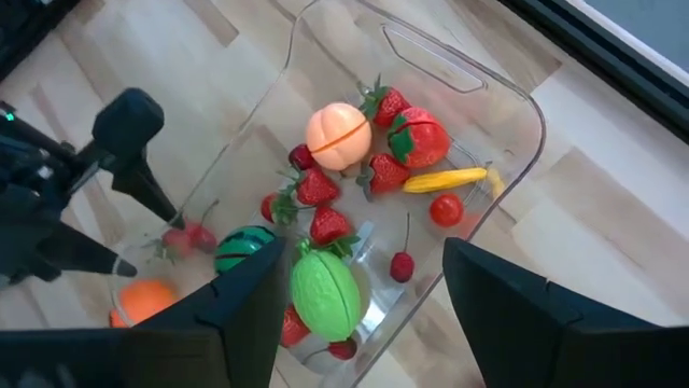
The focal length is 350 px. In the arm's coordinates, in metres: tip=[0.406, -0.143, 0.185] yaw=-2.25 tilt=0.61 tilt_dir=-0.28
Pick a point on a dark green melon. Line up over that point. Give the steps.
Dark green melon: pixel (248, 238)
Where the gripper would land: (417, 259)
Error right in the picture: about -0.121 m
Error up in the picture: about 0.014 m
Picture right, in the arm's axes = (cos(yaw), sin(yaw)) = (cos(-2.25), sin(-2.25)) = (-0.628, -0.778)
Picture up, in the arm's axes = (-sin(yaw), cos(yaw)) = (0.778, -0.628)
Move = error right * picture right + error up * picture up = -0.121 * (-0.628, -0.778) + 0.014 * (0.778, -0.628) = (0.087, 0.085) m
Goal = tip + move = (0.406, -0.143) + (0.087, 0.085) = (0.493, -0.058) m
Distance to move = sqrt(0.087^2 + 0.085^2) = 0.122 m
Lined up before the move (within 0.02 m)? 0.122 >= 0.02, so no
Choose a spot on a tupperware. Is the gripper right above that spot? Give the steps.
Tupperware: pixel (355, 44)
Where the gripper would land: (417, 259)
Error right in the picture: about -0.049 m
Error up in the picture: about 0.199 m
Picture right, in the arm's axes = (cos(yaw), sin(yaw)) = (cos(-2.25), sin(-2.25)) = (-0.628, -0.778)
Picture up, in the arm's axes = (-sin(yaw), cos(yaw)) = (0.778, -0.628)
Move = error right * picture right + error up * picture up = -0.049 * (-0.628, -0.778) + 0.199 * (0.778, -0.628) = (0.186, -0.087) m
Goal = tip + move = (0.406, -0.143) + (0.186, -0.087) = (0.592, -0.230) m
Distance to move = sqrt(0.186^2 + (-0.087)^2) = 0.205 m
Lined up (within 0.02 m)? 0.205 >= 0.02, so no
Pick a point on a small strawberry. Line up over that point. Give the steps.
Small strawberry: pixel (383, 104)
Where the gripper would land: (417, 259)
Error right in the picture: about -0.019 m
Error up in the picture: about 0.122 m
Picture right, in the arm's axes = (cos(yaw), sin(yaw)) = (cos(-2.25), sin(-2.25)) = (-0.628, -0.778)
Picture up, in the arm's axes = (-sin(yaw), cos(yaw)) = (0.778, -0.628)
Move = error right * picture right + error up * picture up = -0.019 * (-0.628, -0.778) + 0.122 * (0.778, -0.628) = (0.107, -0.062) m
Goal = tip + move = (0.406, -0.143) + (0.107, -0.062) = (0.513, -0.205) m
Distance to move = sqrt(0.107^2 + (-0.062)^2) = 0.124 m
Lined up before the move (within 0.02 m)? 0.124 >= 0.02, so no
